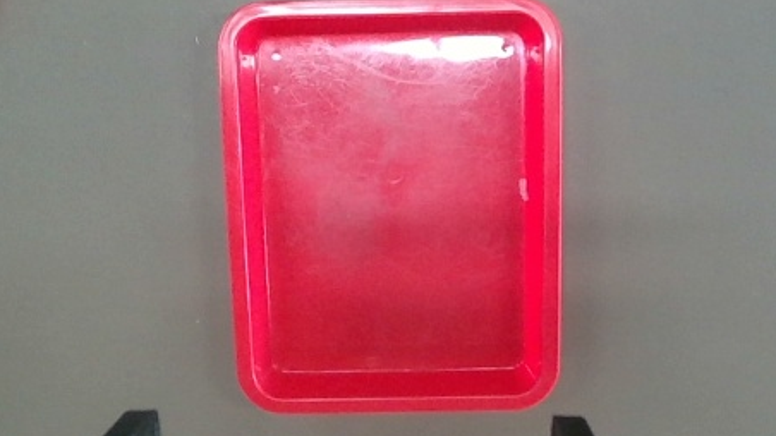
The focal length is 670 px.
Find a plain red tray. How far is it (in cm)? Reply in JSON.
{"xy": [392, 126], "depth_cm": 54.9}
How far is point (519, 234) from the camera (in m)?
0.56
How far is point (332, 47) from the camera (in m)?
0.54
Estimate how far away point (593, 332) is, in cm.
56.9
